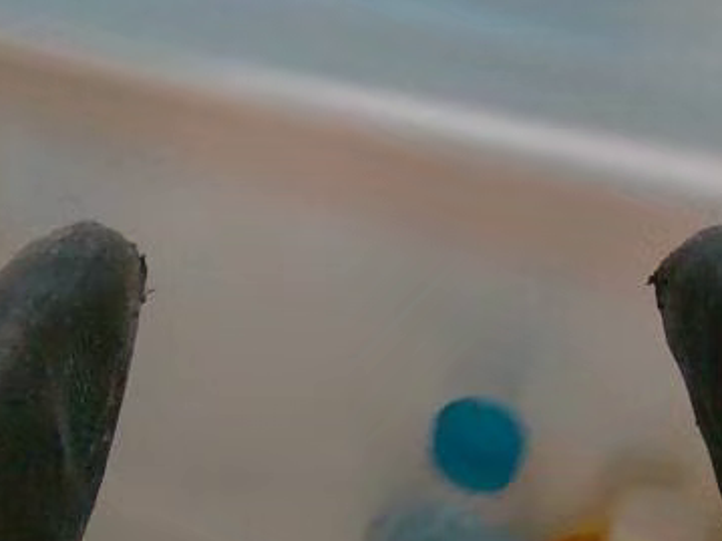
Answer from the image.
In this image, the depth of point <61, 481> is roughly 0.074m.
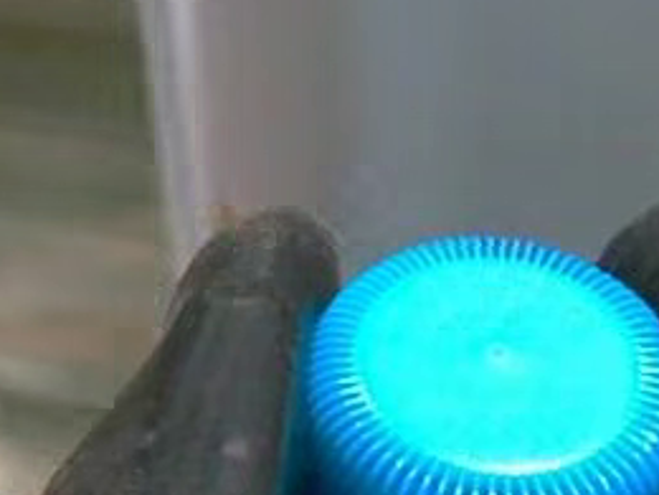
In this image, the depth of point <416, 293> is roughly 0.083m.
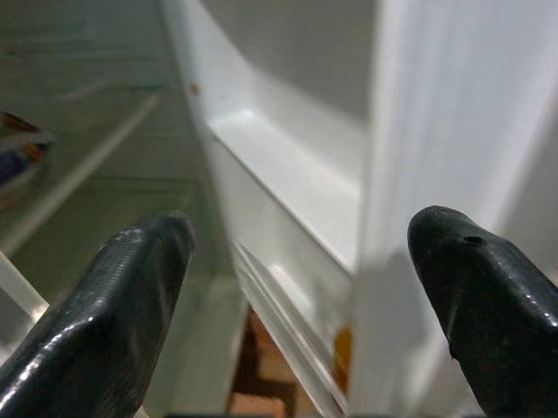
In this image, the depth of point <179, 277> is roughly 0.090m.
